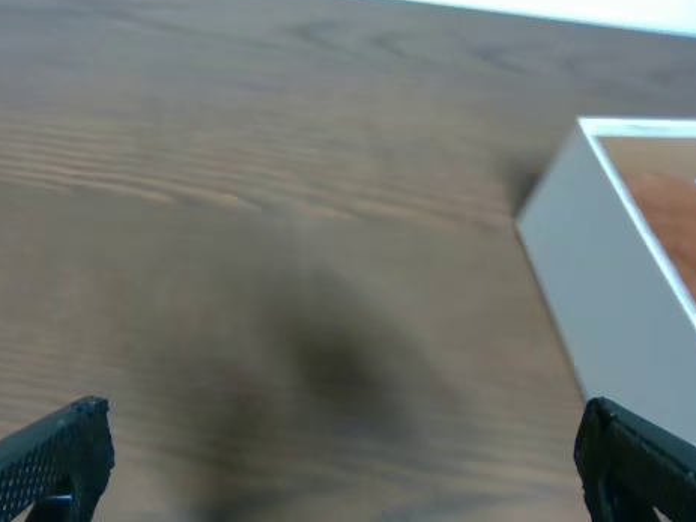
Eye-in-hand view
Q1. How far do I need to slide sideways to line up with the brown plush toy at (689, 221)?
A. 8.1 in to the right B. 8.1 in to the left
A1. A

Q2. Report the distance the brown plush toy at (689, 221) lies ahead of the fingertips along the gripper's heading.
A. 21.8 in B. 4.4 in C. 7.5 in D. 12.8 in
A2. C

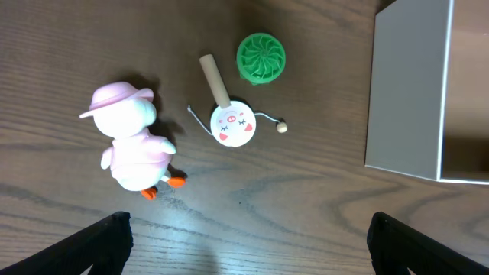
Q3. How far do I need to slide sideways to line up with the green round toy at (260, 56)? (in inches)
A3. 0.6 in to the right

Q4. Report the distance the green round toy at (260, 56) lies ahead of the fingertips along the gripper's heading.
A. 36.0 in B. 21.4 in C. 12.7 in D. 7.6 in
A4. D

